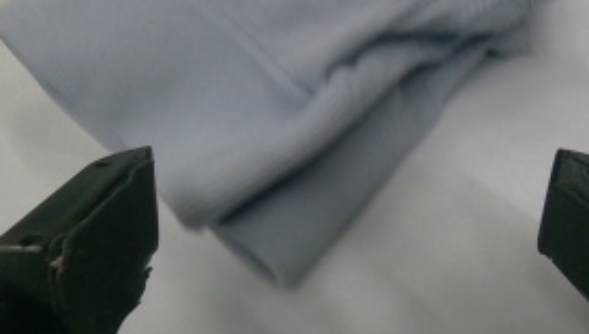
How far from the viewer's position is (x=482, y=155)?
0.155m

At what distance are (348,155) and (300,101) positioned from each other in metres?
0.023

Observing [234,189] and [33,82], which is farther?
[33,82]

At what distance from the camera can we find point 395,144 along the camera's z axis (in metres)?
0.157

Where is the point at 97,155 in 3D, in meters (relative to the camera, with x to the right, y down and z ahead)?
(-0.072, -0.004, 0.172)

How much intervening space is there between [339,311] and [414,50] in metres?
0.087

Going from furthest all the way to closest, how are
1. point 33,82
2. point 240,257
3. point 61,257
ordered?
point 33,82 > point 240,257 > point 61,257

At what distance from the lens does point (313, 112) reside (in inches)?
5.57

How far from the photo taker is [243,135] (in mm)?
144

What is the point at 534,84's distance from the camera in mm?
171

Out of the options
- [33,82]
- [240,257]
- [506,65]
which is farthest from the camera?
[33,82]

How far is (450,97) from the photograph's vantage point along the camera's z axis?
0.171 m

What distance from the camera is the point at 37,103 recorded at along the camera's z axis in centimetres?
19.3

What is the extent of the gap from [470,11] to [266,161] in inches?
3.13

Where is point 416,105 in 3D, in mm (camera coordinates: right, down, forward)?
(43, -22, 164)

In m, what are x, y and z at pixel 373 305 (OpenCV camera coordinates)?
(0.022, 0.038, 0.129)

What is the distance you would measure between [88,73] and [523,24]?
0.163 metres

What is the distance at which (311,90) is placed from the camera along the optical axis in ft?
0.476

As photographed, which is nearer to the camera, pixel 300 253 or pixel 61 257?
pixel 61 257

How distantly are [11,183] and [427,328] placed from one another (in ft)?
0.488

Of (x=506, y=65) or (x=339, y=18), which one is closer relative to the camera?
(x=339, y=18)

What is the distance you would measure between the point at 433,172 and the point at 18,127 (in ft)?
0.527

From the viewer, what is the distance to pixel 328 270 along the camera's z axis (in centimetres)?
13.6
